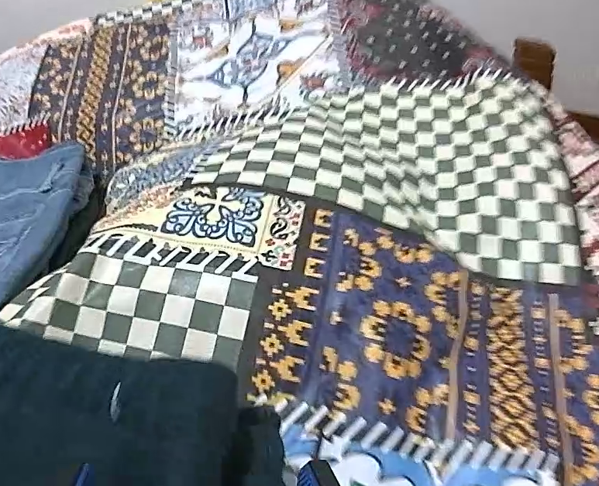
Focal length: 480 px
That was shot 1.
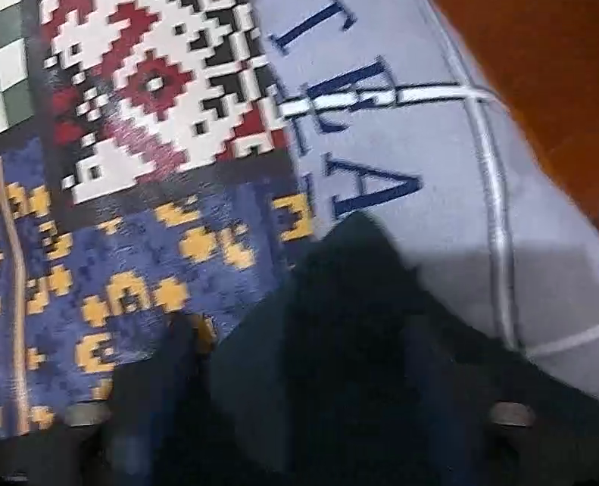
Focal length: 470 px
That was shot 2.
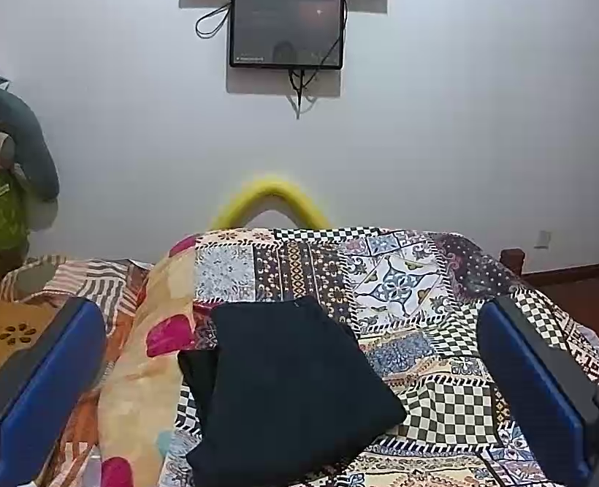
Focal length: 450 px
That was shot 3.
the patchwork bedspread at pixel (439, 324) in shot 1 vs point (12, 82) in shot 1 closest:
The patchwork bedspread at pixel (439, 324) in shot 1
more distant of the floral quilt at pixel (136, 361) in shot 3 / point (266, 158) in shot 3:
Point (266, 158) in shot 3
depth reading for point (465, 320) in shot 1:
10.4 inches
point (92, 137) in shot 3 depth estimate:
60.5 inches
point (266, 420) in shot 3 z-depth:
20.0 inches
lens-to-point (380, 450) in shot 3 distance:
18.9 inches
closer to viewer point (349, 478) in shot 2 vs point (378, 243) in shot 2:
Point (349, 478) in shot 2
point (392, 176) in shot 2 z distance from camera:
5.5 inches
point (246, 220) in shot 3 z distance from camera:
67.1 inches
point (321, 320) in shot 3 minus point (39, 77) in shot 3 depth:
-28.5 inches
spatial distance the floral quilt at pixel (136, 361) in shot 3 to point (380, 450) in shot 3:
17.2 inches
